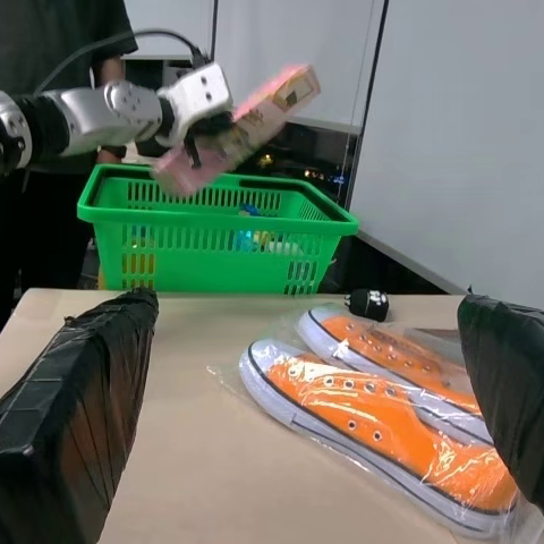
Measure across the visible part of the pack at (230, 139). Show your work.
Real size ≈ 21.2 cm
Opposite edges: (163, 188), (317, 77)
Apparent size = sqrt((317 - 163)^2 + (188 - 77)^2) = 190 px
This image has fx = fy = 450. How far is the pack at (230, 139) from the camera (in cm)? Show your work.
Distance from the camera = focal length * real size / apparent size = 450 * 21.2 / 190 = 50.2 cm
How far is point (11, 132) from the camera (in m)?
0.344
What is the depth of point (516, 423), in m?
0.077
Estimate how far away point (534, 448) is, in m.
0.072
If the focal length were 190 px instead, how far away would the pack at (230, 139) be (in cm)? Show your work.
Distance from the camera = focal length * real size / apparent size = 190 * 21.2 / 190 = 21.2 cm
